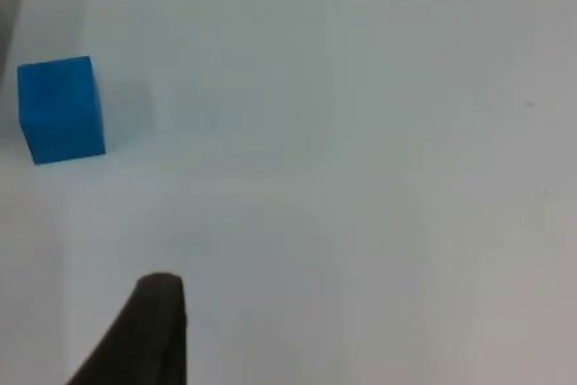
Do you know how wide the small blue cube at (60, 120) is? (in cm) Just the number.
5.2

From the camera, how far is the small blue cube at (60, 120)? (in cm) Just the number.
50.8

